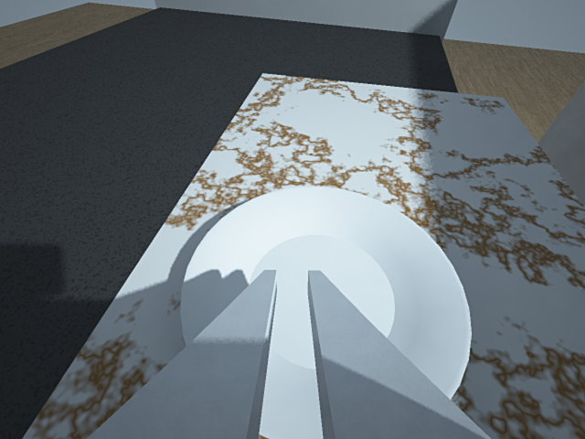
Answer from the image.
Measured left/right from the fingertips, the plate at pixel x=356, y=262 sits 0.050 m to the right.
Taken left-right from the claw, the point at x=429, y=106 is located 0.200 m to the right.
Distance from the claw tips to the point at x=409, y=200 is estimated at 0.179 m.
The horizontal offset in the image from the tool tip to the point at x=71, y=325 is 0.147 m to the left.
